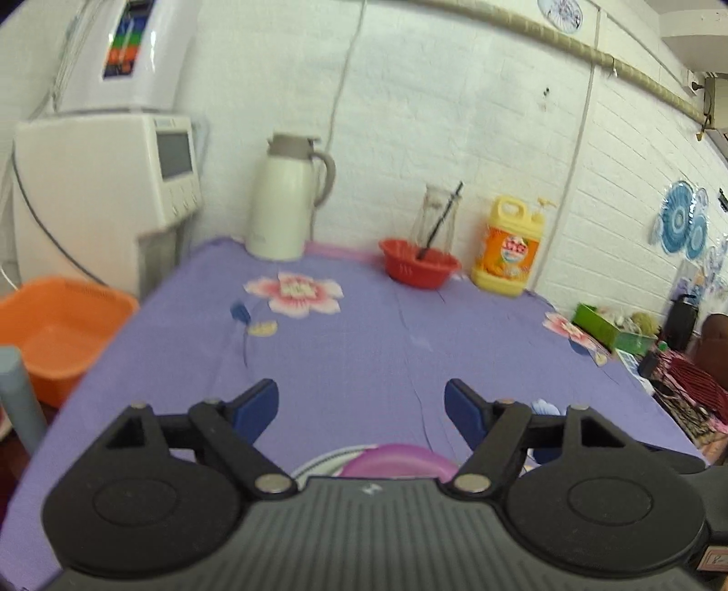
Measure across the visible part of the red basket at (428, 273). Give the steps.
Physical span ~ 14.1 cm
Edges: (384, 256), (450, 275)
Apparent span = sqrt((450 - 384)**2 + (275 - 256)**2) = 69 px
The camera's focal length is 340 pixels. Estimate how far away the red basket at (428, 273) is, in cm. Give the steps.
Distance = focal length * physical span / apparent span = 340 * 14.1 / 69 = 69.5 cm
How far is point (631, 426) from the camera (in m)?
0.383
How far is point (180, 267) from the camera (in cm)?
52.6
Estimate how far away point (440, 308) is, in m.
0.636
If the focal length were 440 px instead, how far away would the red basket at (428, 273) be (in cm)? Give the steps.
Distance = focal length * physical span / apparent span = 440 * 14.1 / 69 = 89.9 cm
